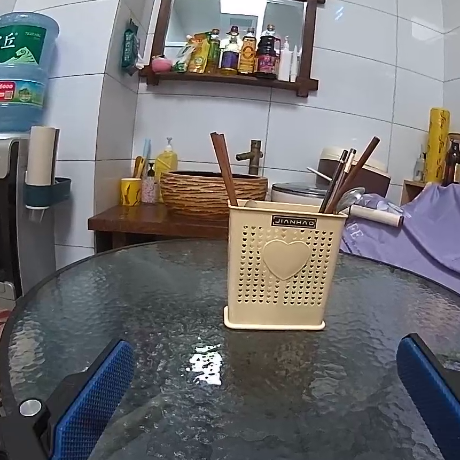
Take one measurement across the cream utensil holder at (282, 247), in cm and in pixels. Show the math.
Real size ≈ 13.2 cm
Opposite edges: (228, 263), (334, 268)
Size in pixels = √((334 - 228)² + (268 - 263)²) = 106 px
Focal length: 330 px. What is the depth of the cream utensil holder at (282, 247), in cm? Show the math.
Distance = focal length × real size / size in pixels = 330 × 13.2 / 106 = 41.1 cm
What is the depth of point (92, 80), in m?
0.88
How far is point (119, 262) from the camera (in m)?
0.61
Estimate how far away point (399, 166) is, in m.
1.49
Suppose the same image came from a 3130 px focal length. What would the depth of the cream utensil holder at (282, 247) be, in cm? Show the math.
Distance = focal length × real size / size in pixels = 3130 × 13.2 / 106 = 389.8 cm
